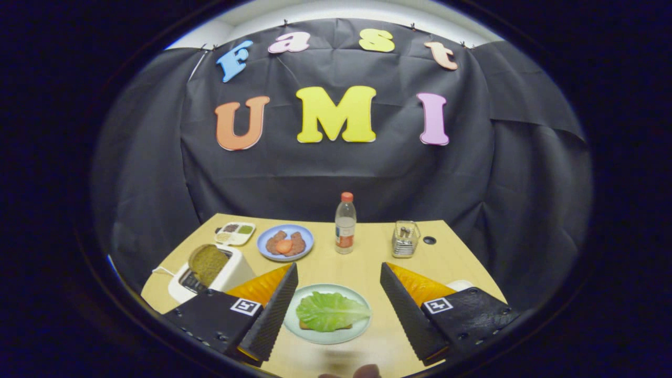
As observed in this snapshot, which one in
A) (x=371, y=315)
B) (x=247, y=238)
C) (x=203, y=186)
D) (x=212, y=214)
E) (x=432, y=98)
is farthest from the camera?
(x=212, y=214)

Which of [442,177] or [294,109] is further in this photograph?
[442,177]

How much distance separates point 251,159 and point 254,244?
47.8cm

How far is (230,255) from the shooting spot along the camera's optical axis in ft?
0.92

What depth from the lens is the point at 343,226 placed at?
0.50 m

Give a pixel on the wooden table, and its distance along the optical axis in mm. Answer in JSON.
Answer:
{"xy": [362, 268], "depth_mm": 465}

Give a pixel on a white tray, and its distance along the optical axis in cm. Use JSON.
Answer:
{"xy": [460, 284], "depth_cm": 31.4}

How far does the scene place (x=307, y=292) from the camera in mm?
349

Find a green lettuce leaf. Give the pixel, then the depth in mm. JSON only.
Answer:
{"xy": [331, 311], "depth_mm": 283}

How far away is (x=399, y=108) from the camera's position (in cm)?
67.6

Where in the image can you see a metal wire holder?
(405, 240)

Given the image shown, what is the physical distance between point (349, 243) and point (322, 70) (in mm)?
882

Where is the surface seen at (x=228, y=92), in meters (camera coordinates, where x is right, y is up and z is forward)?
(-0.627, 0.639, 0.602)

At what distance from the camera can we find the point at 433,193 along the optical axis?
822 millimetres

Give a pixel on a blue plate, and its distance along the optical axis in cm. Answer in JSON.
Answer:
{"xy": [269, 251], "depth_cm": 50.5}

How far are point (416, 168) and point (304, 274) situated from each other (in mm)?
722

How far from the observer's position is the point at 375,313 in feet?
0.95

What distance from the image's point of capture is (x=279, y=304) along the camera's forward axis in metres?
0.08

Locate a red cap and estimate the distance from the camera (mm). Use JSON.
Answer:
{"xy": [347, 197], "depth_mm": 476}

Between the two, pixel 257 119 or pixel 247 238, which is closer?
pixel 247 238

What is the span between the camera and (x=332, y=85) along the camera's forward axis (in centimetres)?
64.3

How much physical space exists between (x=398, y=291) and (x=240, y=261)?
313 mm

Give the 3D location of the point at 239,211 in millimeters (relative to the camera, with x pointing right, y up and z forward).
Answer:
(-576, -126, 832)
